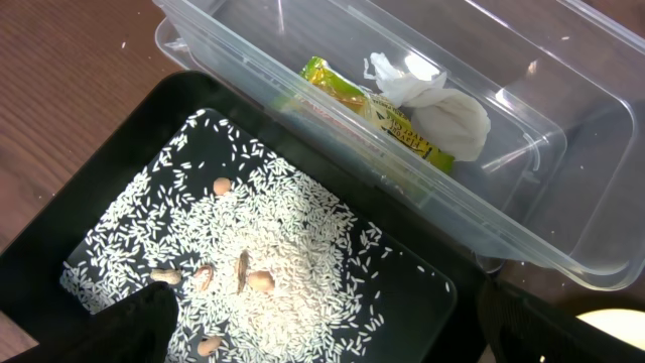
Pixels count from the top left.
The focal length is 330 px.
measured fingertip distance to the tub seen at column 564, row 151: 26 centimetres
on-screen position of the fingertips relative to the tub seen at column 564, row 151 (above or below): below
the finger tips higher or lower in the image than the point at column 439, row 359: higher
